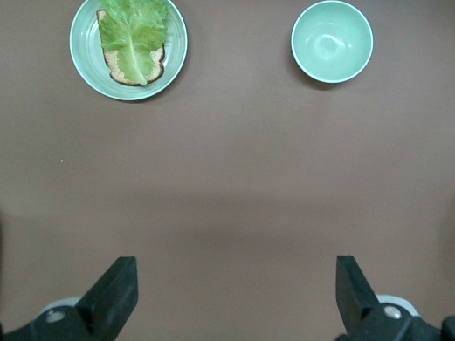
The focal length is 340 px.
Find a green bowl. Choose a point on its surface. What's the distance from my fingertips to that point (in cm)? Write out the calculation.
Where the fingertips would meet: at (237, 263), depth ~ 16.4 cm
Green bowl: at (332, 31), depth ~ 57.9 cm
Forward = object depth - fingertip depth = 57.9 - 16.4 = 41.5 cm
Right of the fingertips ~ 13.7 cm
Down from the fingertips ~ -24.0 cm
Distance = sqrt(forward**2 + right**2 + down**2) = sqrt(41.5**2 + 13.7**2 + (-24.0)**2) = 49.9 cm
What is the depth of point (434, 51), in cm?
60.4
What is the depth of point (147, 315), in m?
0.608
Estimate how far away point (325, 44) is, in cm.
58.4
